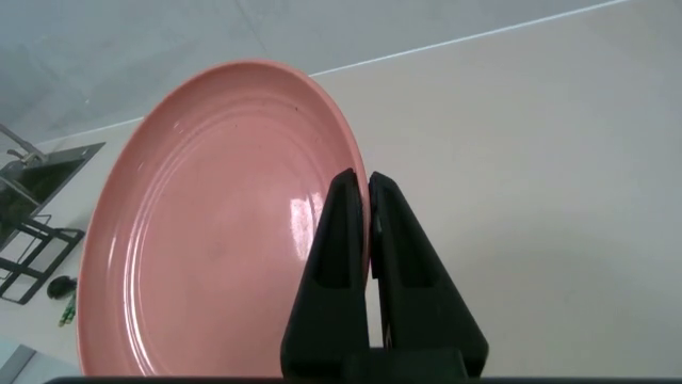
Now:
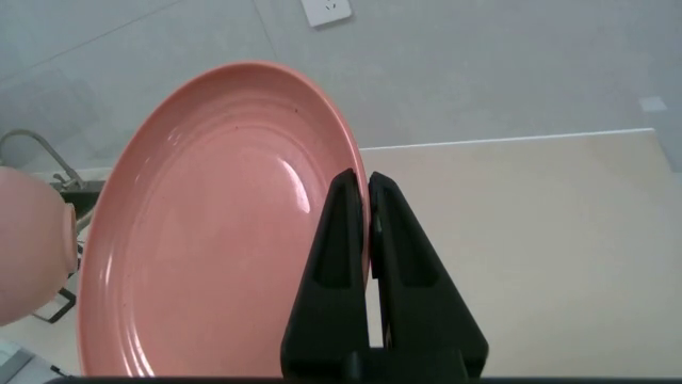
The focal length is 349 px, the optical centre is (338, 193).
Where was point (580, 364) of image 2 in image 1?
[603, 270]
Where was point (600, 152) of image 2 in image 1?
[611, 24]
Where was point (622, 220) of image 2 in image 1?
[644, 97]
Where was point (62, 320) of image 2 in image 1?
[33, 302]
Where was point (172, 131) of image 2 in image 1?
moved
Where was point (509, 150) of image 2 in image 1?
[501, 42]
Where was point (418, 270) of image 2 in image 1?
on the gripper
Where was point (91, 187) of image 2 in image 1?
[53, 159]
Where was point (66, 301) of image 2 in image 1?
[33, 280]
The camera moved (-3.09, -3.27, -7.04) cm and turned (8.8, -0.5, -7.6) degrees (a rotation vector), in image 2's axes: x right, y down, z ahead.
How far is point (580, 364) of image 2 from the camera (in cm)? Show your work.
In image 1: (603, 270)
Lens distortion: small
Without the rotation = (603, 270) rotated by (-8.8, 0.5, 7.6) degrees = (606, 367)
Disparity in x = 606 - 580 = 26 px
Pixels from centre = 606 - 338 = 268 px
Depth = (focal length · move right - pixels from centre · move ahead) / disparity = (349 · (-3.09) - 268 · (-7.04)) / 26 = (-1078.41 - (-1886.72)) / 26 = 808.31 / 26 = 31.1 cm
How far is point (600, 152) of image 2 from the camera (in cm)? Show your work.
In image 1: (611, 24)
Lens distortion: small
Without the rotation = (611, 24) rotated by (-8.8, 0.5, 7.6) degrees = (617, 120)
Disparity in y = 120 - 152 = -32 px
Pixels from centre = 120 - 193 = -73 px
Depth = (focal length · move down - pixels from centre · move ahead) / disparity = (349 · (-3.27) - (-73) · (-7.04)) / (-32) = (-1141.23 - 513.92) / (-32) = -1655.15 / (-32) = 51.7 cm
